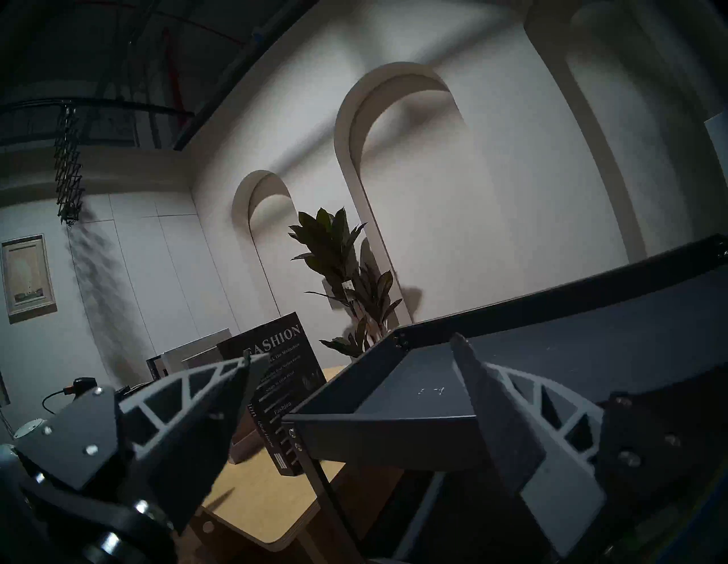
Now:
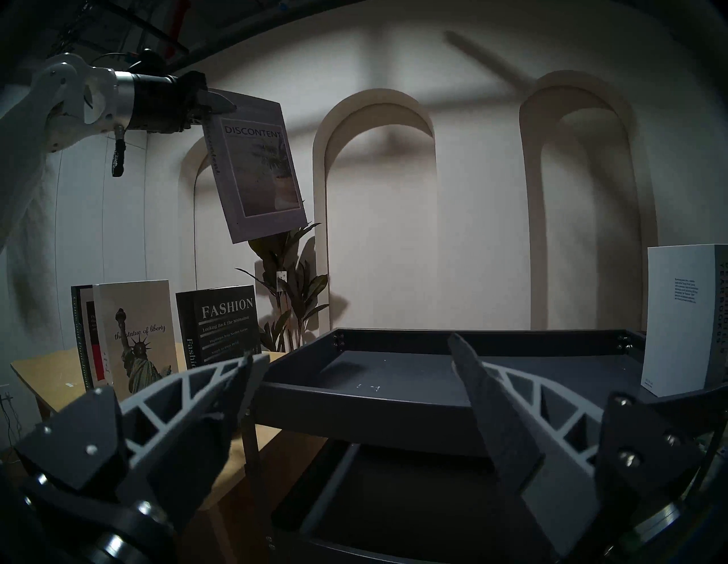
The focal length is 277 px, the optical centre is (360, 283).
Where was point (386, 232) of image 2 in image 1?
[437, 207]
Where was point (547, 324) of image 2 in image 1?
[645, 247]
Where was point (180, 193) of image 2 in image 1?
[240, 241]
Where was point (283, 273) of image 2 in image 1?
[349, 282]
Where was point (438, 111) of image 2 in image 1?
[441, 63]
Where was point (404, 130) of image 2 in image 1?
[418, 97]
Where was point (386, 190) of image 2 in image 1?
[421, 165]
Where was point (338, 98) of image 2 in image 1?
[341, 96]
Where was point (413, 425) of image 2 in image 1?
[467, 443]
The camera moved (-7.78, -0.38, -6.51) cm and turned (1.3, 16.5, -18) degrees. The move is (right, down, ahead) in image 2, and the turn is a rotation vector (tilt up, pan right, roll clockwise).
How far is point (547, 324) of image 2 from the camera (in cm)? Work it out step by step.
Match in image 1: (645, 247)
Lens distortion: too large to triangulate
Estimated depth: about 161.6 cm
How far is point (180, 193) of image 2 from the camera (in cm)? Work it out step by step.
Match in image 1: (240, 241)
Lens distortion: too large to triangulate
Estimated depth: about 219.6 cm
